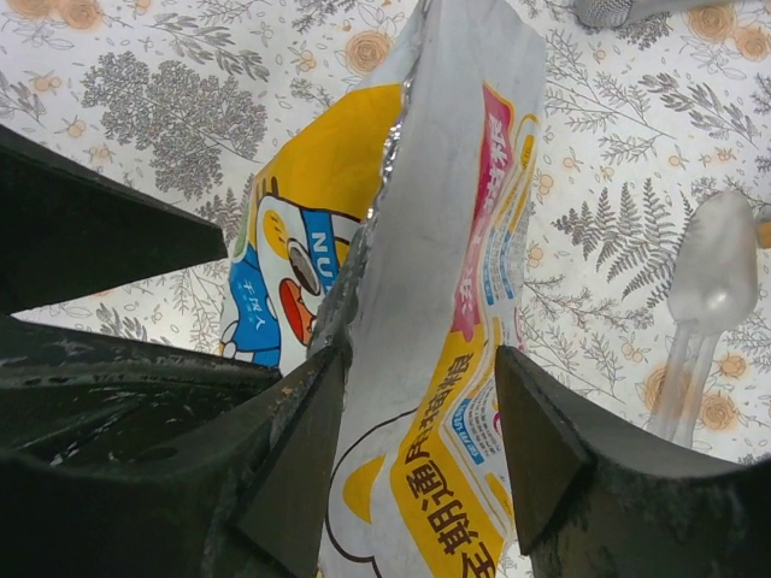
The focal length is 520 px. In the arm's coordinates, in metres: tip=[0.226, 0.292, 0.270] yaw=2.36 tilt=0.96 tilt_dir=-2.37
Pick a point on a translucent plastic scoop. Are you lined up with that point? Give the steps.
Translucent plastic scoop: pixel (712, 295)
Spot straight below the gripper: (417, 347)
Error right in the image ≈ 0.224 m
Error up in the image ≈ 0.038 m
Image right, in the arm's axes = (cos(yaw), sin(yaw)) = (cos(2.36), sin(2.36)) = (-0.710, 0.704)
Image up, in the arm's axes = (-sin(yaw), cos(yaw)) = (-0.704, -0.710)
Move = error right * image right + error up * image up = 0.224 * (-0.710, 0.704) + 0.038 * (-0.704, -0.710) = (-0.186, 0.131) m
New position = tip + move = (0.226, 0.292) + (-0.186, 0.131) = (0.040, 0.423) m
Distance to move = sqrt((-0.186)^2 + 0.131^2) = 0.228 m
Lined up (within 0.02 m)? 0.228 >= 0.02, so no
